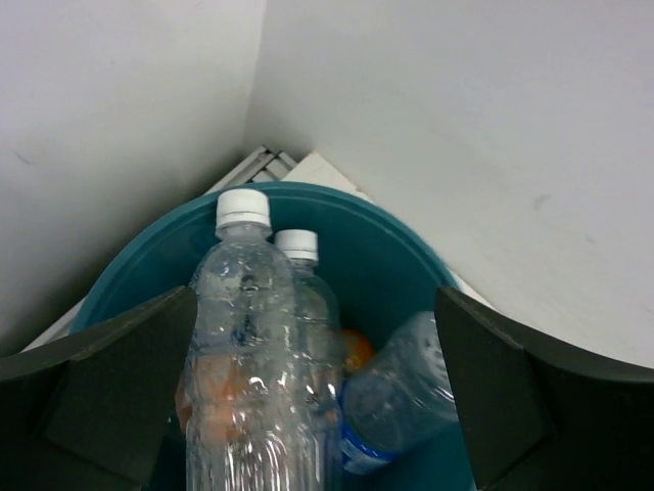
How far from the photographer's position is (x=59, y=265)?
479 mm

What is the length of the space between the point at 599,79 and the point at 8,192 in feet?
1.72

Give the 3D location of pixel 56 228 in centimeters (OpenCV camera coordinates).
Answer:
(-30.0, -2.5, 43.4)

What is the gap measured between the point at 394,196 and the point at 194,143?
294mm

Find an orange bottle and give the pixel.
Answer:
(356, 350)

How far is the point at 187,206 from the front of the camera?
0.24 m

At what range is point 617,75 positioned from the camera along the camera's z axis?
1.066 feet

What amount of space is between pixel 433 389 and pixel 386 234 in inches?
4.40

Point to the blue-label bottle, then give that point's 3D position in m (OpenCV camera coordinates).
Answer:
(393, 404), at (0.039, 0.094, 0.244)

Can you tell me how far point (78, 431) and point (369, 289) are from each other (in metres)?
0.27

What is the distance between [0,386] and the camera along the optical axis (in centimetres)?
6.4

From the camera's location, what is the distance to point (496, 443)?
9.5 centimetres

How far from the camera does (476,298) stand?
1.978ft

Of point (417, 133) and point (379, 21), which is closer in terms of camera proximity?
point (379, 21)

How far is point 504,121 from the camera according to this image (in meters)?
0.41

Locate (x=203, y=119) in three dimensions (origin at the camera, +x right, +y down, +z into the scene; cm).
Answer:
(-17.1, -17.9, 53.9)

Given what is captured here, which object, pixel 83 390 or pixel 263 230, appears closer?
pixel 83 390

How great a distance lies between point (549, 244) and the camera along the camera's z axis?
471mm

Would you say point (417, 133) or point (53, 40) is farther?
point (417, 133)
